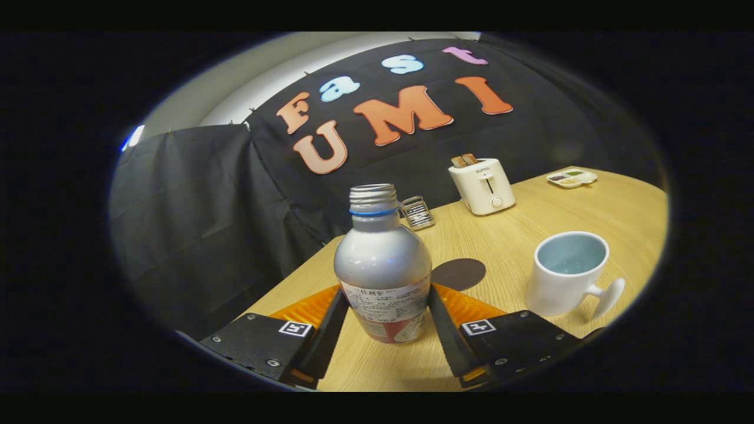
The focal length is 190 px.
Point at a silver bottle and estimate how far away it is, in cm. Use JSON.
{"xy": [383, 265], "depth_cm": 10.0}
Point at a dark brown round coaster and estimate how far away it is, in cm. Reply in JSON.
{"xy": [457, 274], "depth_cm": 26.5}
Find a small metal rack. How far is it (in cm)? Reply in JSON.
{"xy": [417, 212], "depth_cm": 51.8}
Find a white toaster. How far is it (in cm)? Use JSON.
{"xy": [482, 185], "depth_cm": 40.7}
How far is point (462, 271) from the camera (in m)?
0.265
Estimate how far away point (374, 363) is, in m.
0.150
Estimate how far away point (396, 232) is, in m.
0.109
